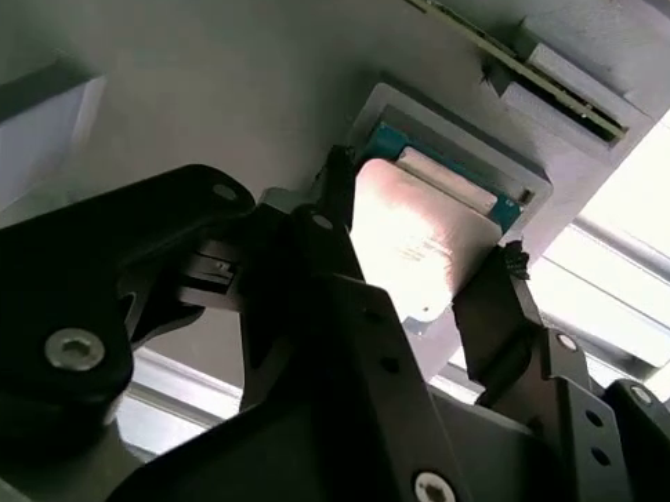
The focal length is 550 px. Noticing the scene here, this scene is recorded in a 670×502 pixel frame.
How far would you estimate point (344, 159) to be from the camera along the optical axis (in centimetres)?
14.0

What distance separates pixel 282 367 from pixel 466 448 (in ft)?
0.108

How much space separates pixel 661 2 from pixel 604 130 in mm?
31

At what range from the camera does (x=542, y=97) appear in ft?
0.419

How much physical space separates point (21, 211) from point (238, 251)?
4.76 inches

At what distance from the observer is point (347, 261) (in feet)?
0.336

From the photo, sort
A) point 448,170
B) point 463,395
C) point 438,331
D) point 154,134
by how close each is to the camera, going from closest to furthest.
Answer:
point 448,170 → point 154,134 → point 438,331 → point 463,395

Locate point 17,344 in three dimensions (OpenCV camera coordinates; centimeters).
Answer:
(-3.6, 1.1, 6.4)

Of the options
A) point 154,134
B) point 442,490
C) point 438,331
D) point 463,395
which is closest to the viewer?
point 442,490

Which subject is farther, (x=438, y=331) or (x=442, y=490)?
(x=438, y=331)

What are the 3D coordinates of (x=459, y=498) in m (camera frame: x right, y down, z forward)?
(0.014, 0.029, 0.062)

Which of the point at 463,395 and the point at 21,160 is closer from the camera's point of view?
the point at 21,160

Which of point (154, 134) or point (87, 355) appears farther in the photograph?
point (154, 134)

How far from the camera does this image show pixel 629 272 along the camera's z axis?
182mm

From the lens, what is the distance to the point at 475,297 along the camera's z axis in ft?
0.484

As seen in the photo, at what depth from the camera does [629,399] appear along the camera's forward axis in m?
0.101

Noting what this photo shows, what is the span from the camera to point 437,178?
14.0cm

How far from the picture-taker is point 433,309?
0.158 metres

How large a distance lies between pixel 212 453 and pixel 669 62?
0.486 feet

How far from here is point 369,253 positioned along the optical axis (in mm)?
150

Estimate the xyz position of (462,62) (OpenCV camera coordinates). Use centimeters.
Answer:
(3.5, -5.1, 14.8)
